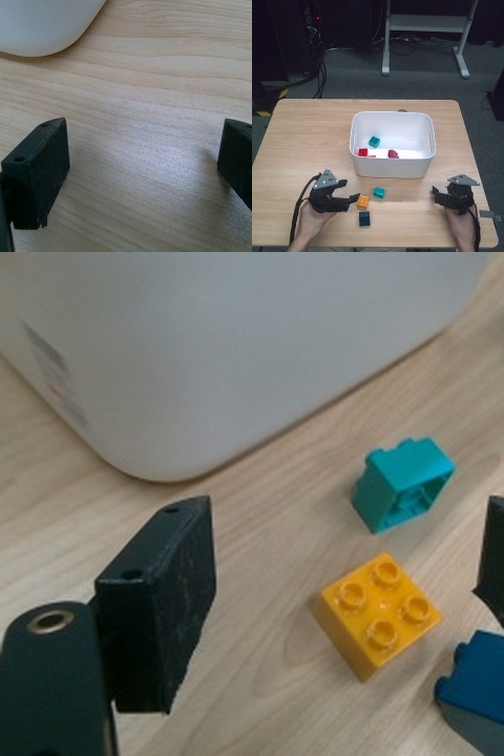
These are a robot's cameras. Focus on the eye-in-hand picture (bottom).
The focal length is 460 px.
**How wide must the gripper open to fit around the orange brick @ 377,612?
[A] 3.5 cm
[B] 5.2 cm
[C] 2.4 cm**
[A]

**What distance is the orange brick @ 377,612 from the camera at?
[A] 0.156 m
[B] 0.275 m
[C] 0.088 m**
[A]

